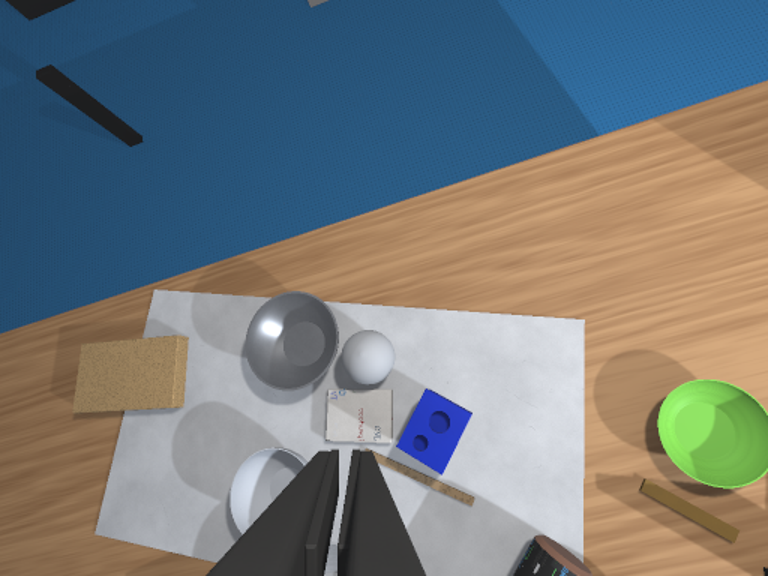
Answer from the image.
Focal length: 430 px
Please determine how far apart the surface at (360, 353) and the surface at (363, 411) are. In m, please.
0.074 m.
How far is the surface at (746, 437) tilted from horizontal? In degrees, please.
37°.
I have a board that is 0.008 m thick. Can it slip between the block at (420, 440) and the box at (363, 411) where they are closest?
Yes.
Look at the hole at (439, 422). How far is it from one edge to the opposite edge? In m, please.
0.020 m.
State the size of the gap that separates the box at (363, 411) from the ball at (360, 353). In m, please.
0.010 m.
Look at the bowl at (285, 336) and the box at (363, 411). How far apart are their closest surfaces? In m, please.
0.021 m.
